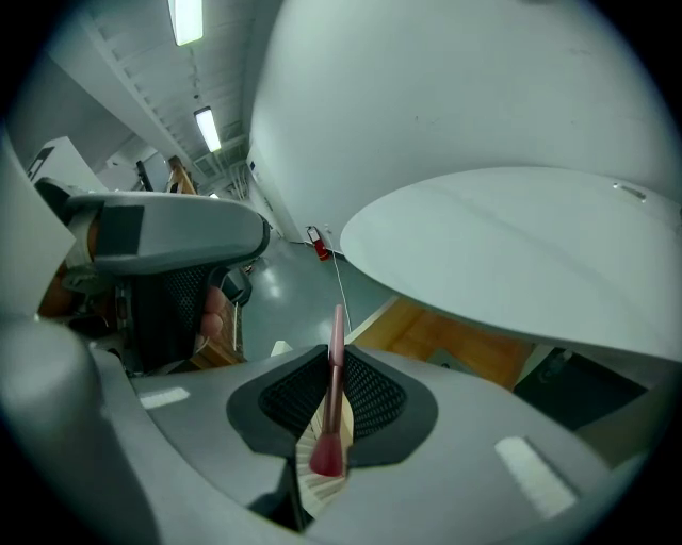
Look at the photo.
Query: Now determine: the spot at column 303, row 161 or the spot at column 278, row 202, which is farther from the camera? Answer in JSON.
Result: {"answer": "spot at column 278, row 202"}
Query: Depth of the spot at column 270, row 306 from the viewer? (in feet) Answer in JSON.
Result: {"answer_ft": 5.5}
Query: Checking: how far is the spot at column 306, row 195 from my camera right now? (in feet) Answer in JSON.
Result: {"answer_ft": 5.2}
